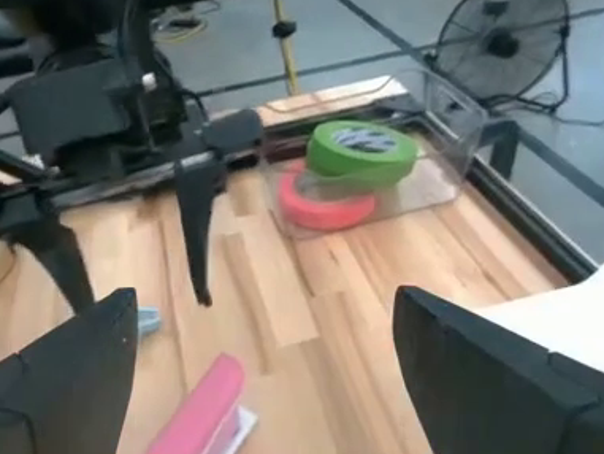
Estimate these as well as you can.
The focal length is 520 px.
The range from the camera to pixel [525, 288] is 21.6 in.
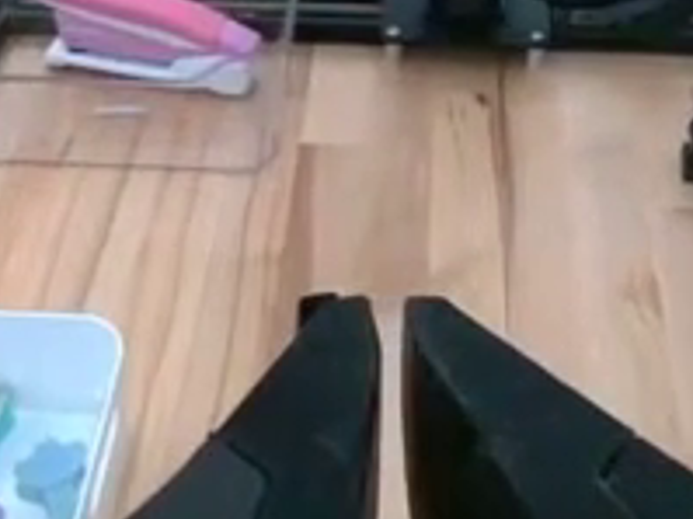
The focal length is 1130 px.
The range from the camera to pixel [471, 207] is 29.5 in.
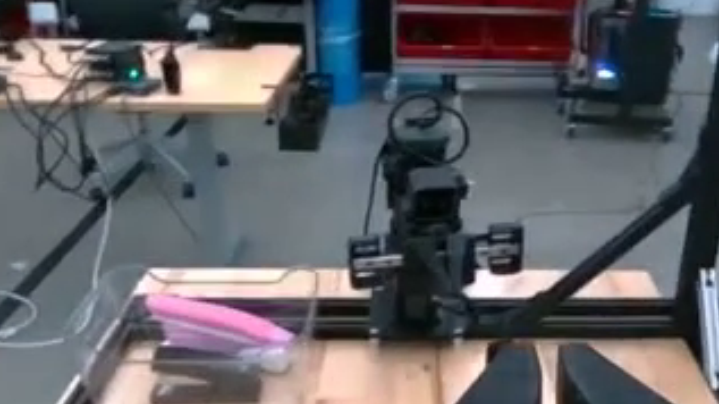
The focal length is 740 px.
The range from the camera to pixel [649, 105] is 169.6 in.
